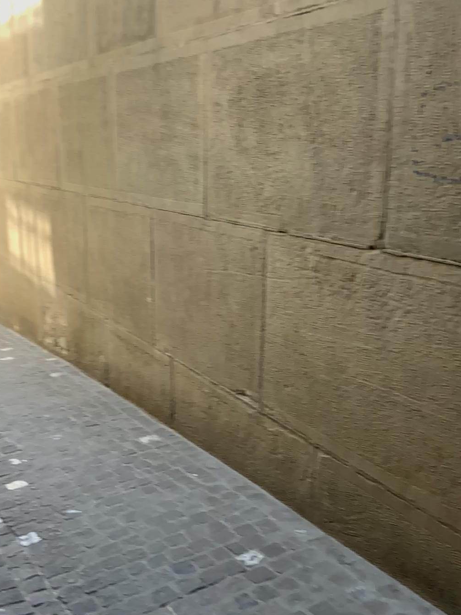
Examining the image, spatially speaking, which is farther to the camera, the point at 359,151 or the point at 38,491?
the point at 38,491

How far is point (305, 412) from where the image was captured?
3225mm

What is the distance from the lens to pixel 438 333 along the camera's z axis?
246 cm

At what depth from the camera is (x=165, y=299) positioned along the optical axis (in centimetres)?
442

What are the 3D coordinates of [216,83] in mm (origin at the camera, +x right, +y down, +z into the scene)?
(-71, -1109, 3632)

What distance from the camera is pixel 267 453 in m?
3.55

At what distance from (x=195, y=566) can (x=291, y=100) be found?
1.97 meters

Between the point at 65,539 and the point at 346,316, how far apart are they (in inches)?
62.7

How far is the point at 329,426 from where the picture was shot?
3.07m

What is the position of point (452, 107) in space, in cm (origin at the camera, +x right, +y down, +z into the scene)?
(70, -63, 232)

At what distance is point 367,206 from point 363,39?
597 millimetres

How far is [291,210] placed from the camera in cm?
317

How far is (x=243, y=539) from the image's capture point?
3141 millimetres

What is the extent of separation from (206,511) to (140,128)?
7.74ft

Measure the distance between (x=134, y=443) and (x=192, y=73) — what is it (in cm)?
214

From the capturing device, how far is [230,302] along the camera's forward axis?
3732 millimetres

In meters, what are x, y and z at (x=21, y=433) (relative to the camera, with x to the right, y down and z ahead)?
(-1.34, 0.80, 4.63)

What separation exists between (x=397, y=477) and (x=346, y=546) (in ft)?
1.65

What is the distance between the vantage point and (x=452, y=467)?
2459mm
